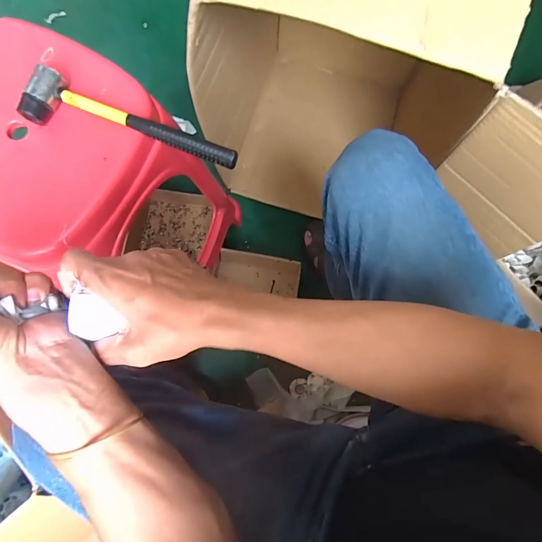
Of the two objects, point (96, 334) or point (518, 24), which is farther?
point (518, 24)

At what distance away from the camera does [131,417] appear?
27.9 cm

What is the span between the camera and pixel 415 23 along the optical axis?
1.233ft

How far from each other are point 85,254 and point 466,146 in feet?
1.559

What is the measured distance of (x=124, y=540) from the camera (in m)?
0.255

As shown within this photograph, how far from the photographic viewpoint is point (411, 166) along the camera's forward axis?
0.355m

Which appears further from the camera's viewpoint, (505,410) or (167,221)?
(167,221)

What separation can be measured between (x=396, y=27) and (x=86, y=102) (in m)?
0.351

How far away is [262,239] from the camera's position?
0.866 m

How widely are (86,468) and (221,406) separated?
16.4cm

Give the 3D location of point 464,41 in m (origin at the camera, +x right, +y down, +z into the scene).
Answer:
(0.203, -0.241, 0.376)

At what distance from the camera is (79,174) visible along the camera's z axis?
415 mm

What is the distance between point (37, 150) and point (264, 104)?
0.557 meters

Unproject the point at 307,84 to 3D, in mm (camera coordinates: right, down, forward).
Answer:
(89, -458, 879)

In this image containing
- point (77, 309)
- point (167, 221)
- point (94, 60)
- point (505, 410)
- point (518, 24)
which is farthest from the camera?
point (167, 221)

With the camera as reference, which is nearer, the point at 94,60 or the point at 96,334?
the point at 96,334

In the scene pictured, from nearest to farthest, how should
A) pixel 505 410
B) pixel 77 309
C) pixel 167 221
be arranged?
pixel 505 410 → pixel 77 309 → pixel 167 221

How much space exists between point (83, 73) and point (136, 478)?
17.59 inches

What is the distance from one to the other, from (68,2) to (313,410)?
1.187 metres

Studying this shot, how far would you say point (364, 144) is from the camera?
370mm

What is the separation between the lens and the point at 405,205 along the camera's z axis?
349mm

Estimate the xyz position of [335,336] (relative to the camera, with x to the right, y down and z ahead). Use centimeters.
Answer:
(4.7, 4.7, 25.9)

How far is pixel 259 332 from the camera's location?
0.265m
